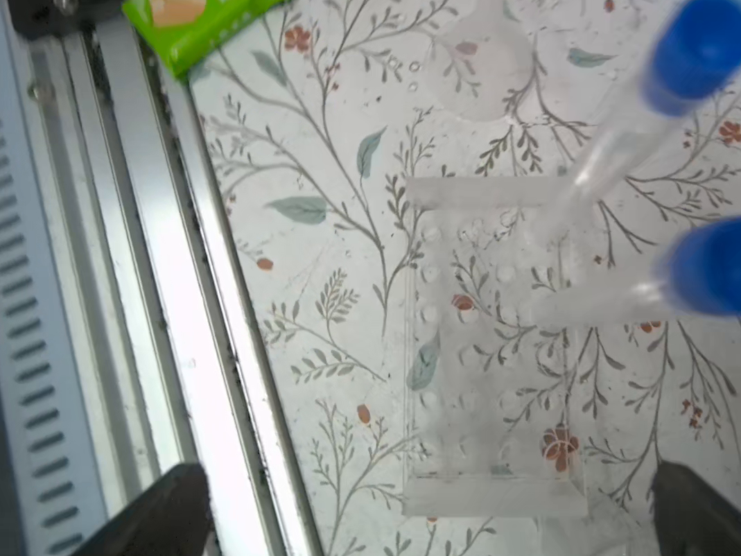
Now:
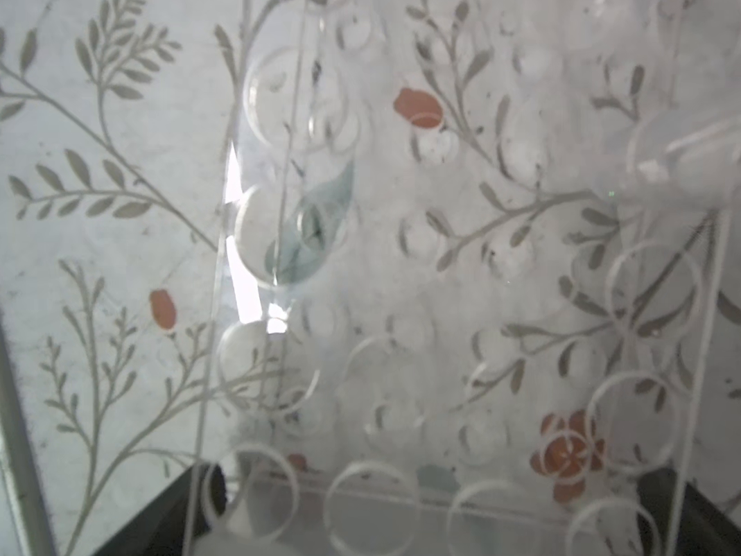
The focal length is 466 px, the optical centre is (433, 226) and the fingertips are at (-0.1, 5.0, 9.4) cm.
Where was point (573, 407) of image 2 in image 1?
[555, 423]
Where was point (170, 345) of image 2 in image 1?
[369, 431]
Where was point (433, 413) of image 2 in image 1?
[491, 440]
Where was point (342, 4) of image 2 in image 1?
[423, 266]
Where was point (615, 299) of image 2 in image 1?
[563, 369]
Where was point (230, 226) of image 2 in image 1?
[389, 368]
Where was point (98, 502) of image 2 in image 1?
[342, 519]
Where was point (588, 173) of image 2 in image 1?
[536, 317]
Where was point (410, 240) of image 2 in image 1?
[466, 359]
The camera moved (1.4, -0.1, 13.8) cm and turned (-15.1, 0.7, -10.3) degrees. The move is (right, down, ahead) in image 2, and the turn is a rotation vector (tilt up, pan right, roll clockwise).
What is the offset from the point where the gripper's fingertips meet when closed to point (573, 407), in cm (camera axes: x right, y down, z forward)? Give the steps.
In image 1: (555, 423)
Lens distortion: small, but non-square pixels can throw off triangulation
Estimated depth ~ 10.4 cm
Right of the camera ~ 3.1 cm
Down from the camera ~ 3.8 cm
Offset = (right, down, depth) - fingertips = (3.1, 3.8, 10.4) - (-0.1, 5.0, 9.4) = (3.2, -1.2, 1.0) cm
If I closed now, would that point be between the fingertips? maybe
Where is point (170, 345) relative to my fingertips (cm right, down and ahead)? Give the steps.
In image 1: (369, 431)
Lens distortion: small
Without the rotation = (369, 431) rotated by (15.1, -0.7, 10.3) degrees = (345, 284)
Parallax in x = 345 - 170 = 175 px
Pixels from centre = 345 - 433 = -88 px
Depth = (focal length * move right - pixels from centre * move ahead) / parallax = (466 * 1.4 - (-88) * 13.8) / 175 = (652.4 - (-1214.4)) / 175 = 1866.8 / 175 = 10.7 cm
Right of the camera ~ -6.1 cm
Down from the camera ~ 2.5 cm
Offset = (right, down, depth) - fingertips = (-6.1, 2.5, 10.7) - (-0.1, 5.0, 9.4) = (-6.0, -2.5, 1.3) cm
If I closed now, would that point be between the fingertips? no
